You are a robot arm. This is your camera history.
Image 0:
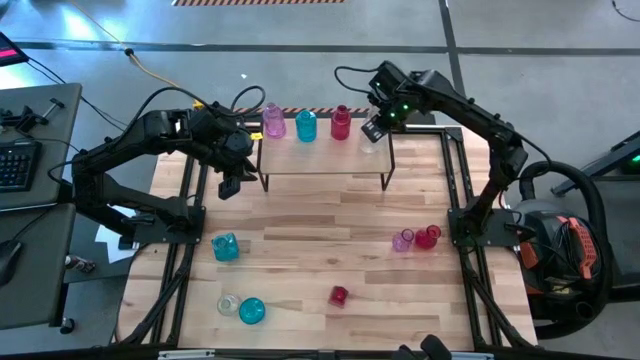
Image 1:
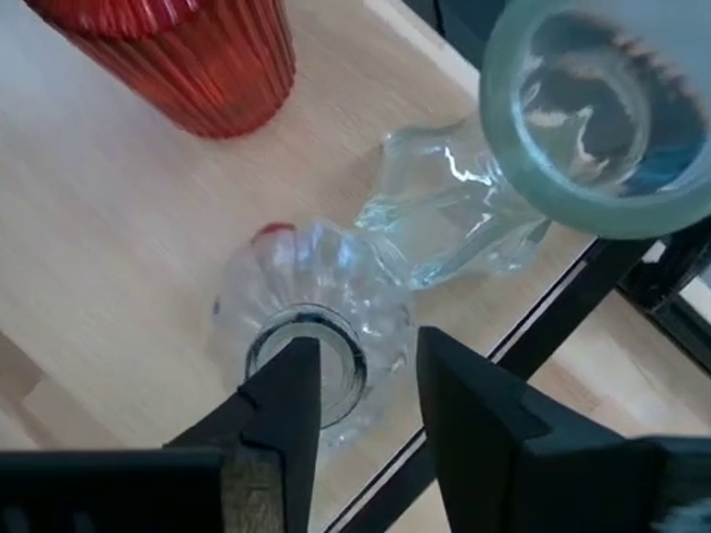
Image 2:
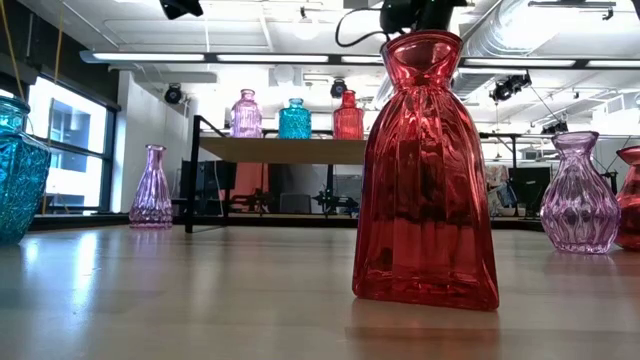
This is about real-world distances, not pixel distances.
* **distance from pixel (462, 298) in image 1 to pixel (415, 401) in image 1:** 43 mm
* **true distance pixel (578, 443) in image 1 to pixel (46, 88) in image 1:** 216 mm
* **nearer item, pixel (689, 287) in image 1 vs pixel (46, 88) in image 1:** pixel (46, 88) in image 1
